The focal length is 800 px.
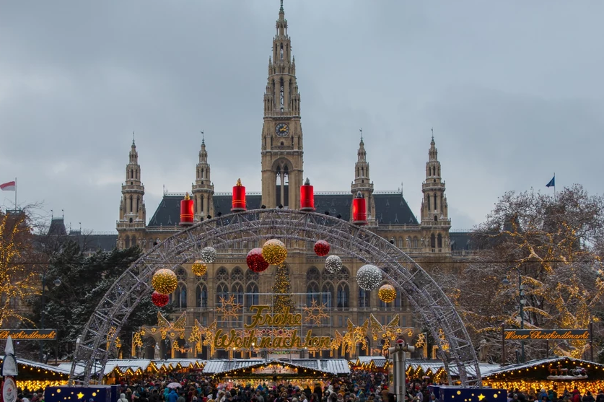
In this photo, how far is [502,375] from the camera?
30.4m

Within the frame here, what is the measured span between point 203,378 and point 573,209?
23.5 metres

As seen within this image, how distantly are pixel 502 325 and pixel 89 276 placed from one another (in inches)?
1152

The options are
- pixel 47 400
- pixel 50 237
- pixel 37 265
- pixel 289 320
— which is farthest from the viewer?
pixel 50 237

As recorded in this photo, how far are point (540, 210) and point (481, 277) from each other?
5.37 m

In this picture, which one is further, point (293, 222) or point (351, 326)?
point (351, 326)

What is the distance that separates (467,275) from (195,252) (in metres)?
28.7

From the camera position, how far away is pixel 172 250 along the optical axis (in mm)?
26630

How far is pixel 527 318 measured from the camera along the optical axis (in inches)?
1814

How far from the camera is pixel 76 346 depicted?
26.2 meters

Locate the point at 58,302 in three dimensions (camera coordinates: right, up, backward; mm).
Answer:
(-16821, -7038, -54878)

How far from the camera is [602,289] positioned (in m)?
40.8

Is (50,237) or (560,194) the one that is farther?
(50,237)

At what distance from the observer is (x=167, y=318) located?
249ft

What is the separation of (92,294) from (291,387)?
972 inches

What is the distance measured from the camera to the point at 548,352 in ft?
138

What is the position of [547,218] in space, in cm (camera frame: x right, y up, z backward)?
(1424, -101, -4658)

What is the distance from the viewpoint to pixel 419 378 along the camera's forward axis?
43.5 metres

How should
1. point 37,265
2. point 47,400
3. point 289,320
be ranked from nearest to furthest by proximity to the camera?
point 47,400
point 289,320
point 37,265

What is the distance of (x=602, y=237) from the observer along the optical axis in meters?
46.4

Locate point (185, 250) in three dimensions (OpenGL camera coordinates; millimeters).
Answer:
(-3975, -1669, -27073)

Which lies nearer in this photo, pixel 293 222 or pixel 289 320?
pixel 293 222

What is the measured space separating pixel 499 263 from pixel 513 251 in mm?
1673
